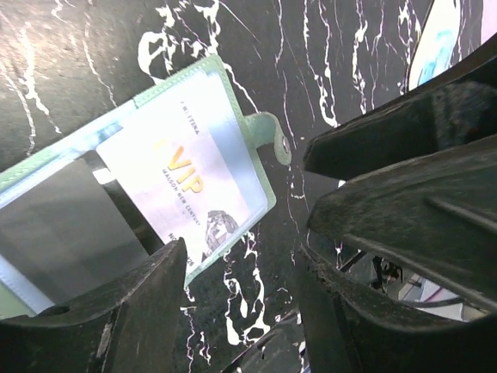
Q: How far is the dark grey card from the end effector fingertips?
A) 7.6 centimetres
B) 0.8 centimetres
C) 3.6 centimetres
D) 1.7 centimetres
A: A
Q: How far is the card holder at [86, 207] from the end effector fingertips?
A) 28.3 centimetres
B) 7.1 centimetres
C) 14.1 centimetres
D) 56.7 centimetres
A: B
